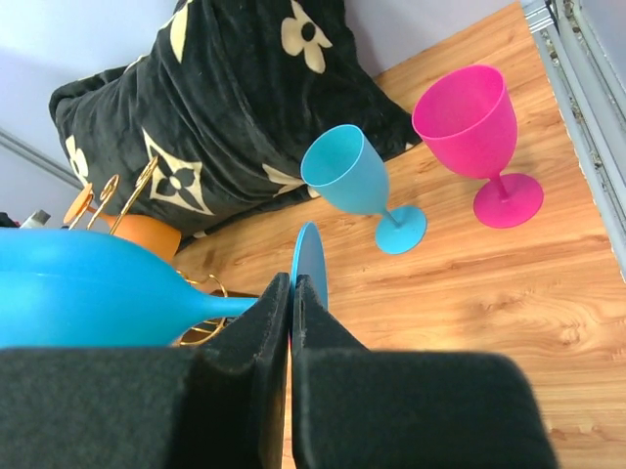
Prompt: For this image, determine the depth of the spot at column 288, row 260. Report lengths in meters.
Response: about 0.627 meters

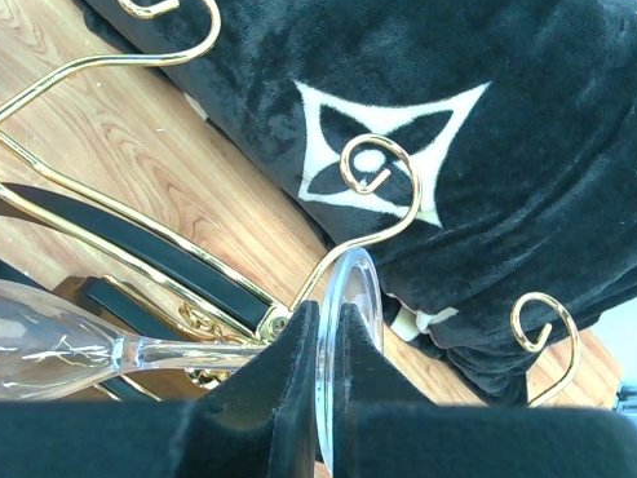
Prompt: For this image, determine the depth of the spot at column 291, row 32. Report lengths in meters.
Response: about 0.347 meters

